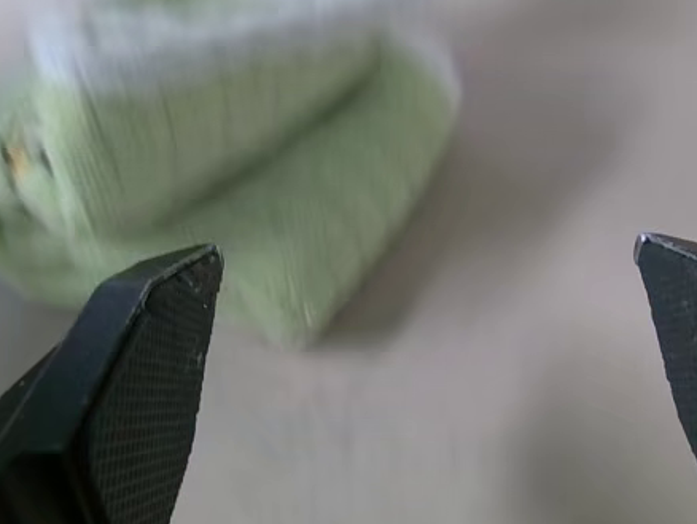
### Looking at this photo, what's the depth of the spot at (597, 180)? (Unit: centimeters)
15.9 cm

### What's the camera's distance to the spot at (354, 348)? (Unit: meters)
0.154 m

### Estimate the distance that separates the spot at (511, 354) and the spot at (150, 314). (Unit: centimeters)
9.0 cm

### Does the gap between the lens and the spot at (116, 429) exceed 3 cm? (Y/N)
Y

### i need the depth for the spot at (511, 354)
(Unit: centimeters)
14.0 cm

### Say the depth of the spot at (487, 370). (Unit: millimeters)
141 mm

